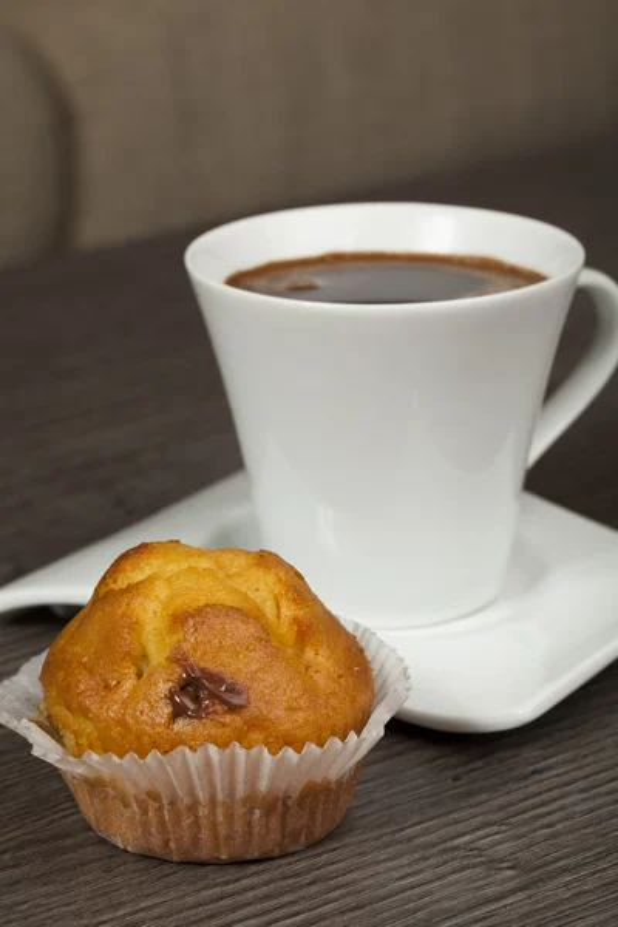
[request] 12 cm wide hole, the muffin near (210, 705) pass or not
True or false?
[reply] True.
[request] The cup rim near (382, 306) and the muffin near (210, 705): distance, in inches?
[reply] 3.5
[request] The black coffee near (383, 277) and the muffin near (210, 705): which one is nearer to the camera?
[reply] muffin
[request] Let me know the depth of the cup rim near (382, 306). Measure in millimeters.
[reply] 404
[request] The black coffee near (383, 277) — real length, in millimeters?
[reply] 70
